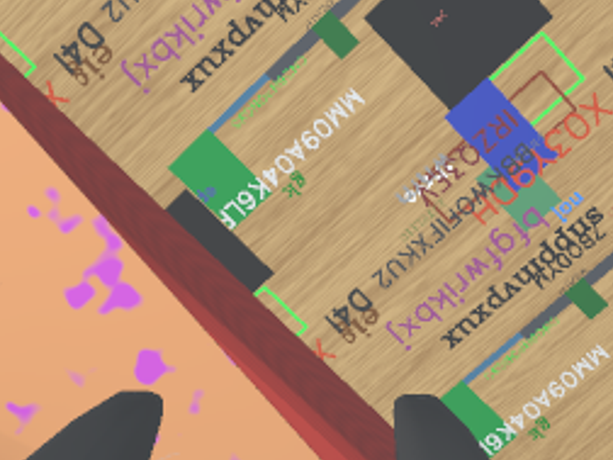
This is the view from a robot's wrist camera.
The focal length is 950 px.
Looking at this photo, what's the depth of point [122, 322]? 18.4 cm
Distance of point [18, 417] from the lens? 19.0 cm
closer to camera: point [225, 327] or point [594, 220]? Point [225, 327]
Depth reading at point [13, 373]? 18.8 cm
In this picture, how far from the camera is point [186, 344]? 18.5 cm
